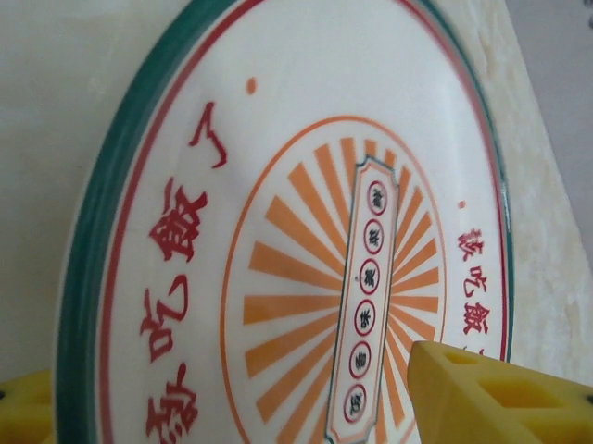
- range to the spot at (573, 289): 28 centimeters
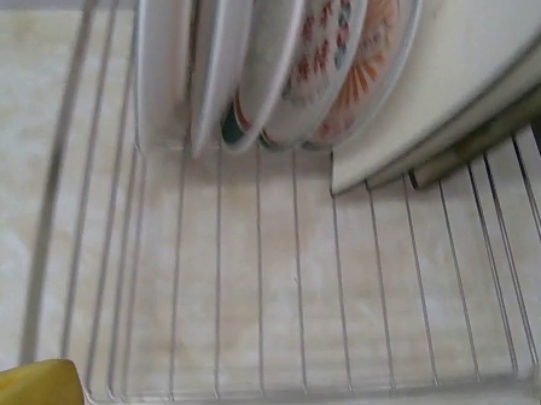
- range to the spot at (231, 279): 38 centimeters
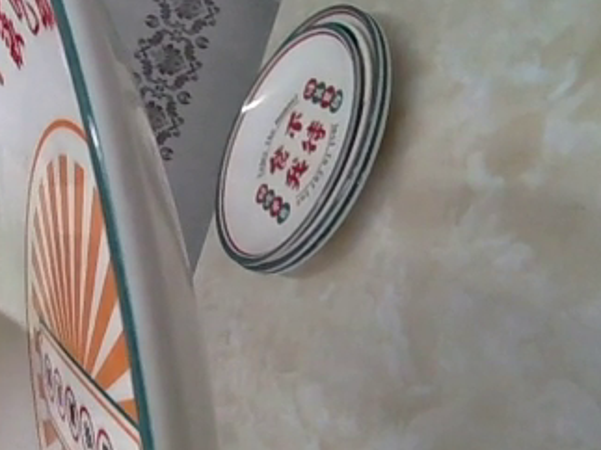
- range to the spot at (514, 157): 40 centimeters
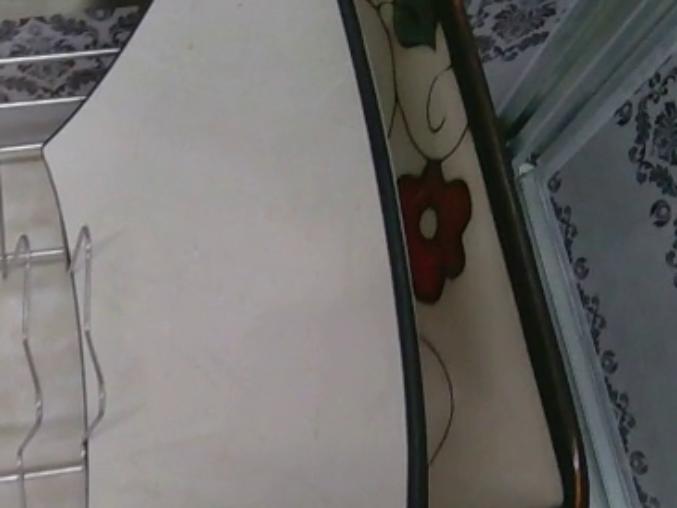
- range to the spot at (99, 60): 35 centimeters
